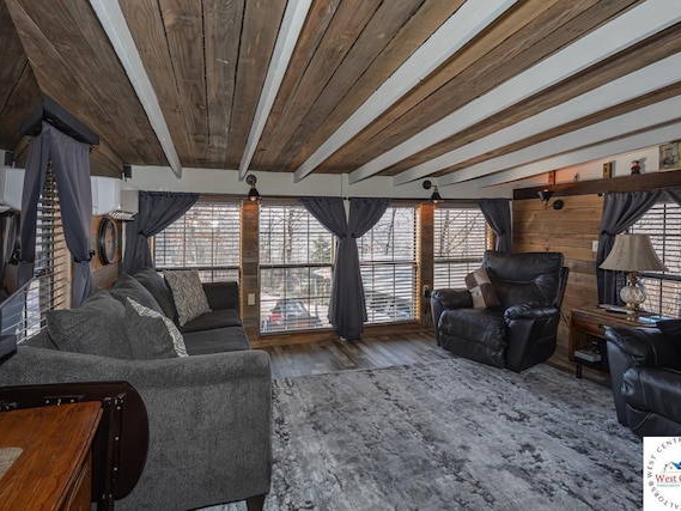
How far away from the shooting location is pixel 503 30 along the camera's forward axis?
1.62 m

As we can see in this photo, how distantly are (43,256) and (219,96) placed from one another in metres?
1.51

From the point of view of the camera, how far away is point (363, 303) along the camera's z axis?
510cm

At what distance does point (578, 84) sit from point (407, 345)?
3460 mm

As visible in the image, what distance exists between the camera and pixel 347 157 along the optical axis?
13.3 ft

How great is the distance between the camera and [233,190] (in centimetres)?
472

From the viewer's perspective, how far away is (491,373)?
382 cm

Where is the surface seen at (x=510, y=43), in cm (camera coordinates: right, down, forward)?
(76, -94, 173)

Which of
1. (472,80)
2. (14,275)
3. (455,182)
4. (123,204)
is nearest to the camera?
(14,275)

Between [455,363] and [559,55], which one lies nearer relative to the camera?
[559,55]

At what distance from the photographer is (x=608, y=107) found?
224 centimetres

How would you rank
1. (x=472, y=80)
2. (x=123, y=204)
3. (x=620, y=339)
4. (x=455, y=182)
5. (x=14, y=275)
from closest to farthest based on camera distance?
1. (x=14, y=275)
2. (x=472, y=80)
3. (x=620, y=339)
4. (x=123, y=204)
5. (x=455, y=182)

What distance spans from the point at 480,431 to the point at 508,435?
18 centimetres

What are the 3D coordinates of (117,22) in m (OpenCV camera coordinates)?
(-0.83, -0.87, 1.44)

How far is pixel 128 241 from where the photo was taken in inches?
168

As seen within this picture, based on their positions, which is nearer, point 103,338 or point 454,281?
point 103,338

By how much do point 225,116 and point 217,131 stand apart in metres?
0.39

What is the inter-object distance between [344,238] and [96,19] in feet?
12.5

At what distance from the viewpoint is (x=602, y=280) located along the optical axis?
169 inches

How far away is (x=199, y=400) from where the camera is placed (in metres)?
1.71

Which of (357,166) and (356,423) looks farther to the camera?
(357,166)

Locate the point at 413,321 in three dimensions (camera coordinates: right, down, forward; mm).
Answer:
(1041, 938, 5536)

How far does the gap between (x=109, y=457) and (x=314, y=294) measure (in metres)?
3.72
